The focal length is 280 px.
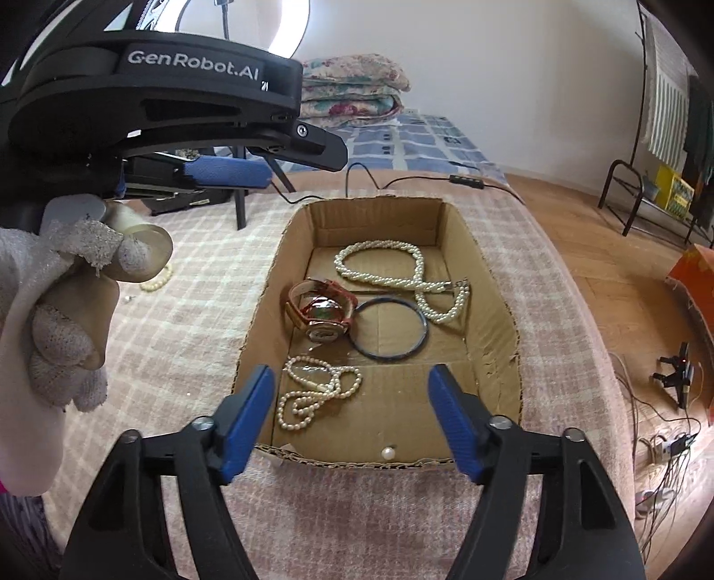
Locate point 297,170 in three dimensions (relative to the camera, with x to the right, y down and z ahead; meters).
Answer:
(-0.130, -0.302, 0.603)

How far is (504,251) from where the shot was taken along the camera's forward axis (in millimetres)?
305

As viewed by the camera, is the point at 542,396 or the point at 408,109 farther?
the point at 408,109

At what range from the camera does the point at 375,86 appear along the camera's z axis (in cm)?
81.0

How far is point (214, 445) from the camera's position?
0.07 metres

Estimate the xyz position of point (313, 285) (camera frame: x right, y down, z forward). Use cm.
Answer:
(-3.4, -1.0, 24.5)

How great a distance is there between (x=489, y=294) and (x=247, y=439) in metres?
0.19

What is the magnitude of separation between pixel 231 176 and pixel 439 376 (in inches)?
5.92

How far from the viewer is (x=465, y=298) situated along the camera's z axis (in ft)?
0.73

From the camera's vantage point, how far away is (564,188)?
4.153 feet

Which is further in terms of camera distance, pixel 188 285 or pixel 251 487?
pixel 188 285

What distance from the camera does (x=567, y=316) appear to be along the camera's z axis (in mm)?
219

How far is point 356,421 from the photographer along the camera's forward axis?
18.0 cm

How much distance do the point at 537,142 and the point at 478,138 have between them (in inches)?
15.65

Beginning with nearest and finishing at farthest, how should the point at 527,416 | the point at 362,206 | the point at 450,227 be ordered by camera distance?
1. the point at 527,416
2. the point at 450,227
3. the point at 362,206

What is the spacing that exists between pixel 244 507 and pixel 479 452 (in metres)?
0.17

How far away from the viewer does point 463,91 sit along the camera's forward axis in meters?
1.08
